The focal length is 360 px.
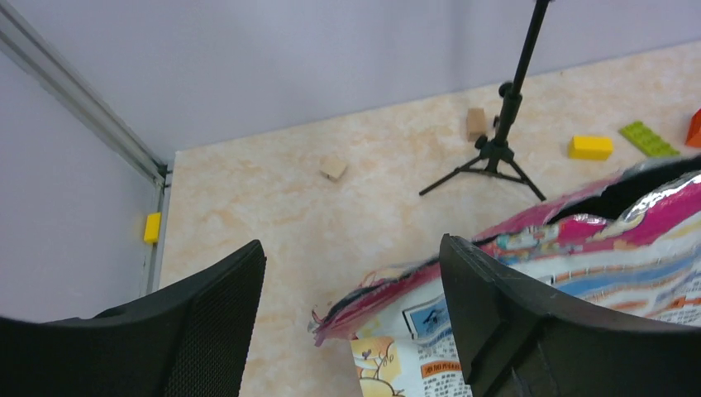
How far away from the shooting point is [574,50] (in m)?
0.601

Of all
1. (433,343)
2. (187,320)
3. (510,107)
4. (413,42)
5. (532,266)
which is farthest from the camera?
(413,42)

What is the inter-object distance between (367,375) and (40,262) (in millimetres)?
406

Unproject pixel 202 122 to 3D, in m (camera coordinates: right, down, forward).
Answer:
(-0.257, -0.127, 0.594)

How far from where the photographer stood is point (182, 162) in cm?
62.3

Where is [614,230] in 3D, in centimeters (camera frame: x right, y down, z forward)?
(11.3, 1.4, 15.4)

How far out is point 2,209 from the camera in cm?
37.5

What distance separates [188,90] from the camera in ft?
1.771

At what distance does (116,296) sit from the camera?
509mm

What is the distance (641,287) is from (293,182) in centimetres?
46.0

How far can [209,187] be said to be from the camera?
586mm

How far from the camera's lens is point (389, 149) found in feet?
1.907

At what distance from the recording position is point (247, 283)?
0.109 m

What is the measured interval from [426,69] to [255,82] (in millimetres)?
274

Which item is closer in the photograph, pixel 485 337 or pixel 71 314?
pixel 485 337

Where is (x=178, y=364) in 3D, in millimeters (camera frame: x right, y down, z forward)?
(-36, 34, 72)

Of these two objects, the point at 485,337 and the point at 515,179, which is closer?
the point at 485,337

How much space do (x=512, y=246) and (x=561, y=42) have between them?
0.578 m

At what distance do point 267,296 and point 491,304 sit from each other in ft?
1.426

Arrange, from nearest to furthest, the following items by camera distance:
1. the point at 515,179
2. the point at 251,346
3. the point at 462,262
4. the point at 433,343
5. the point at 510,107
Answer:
the point at 462,262
the point at 433,343
the point at 510,107
the point at 251,346
the point at 515,179

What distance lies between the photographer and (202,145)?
2.089 feet
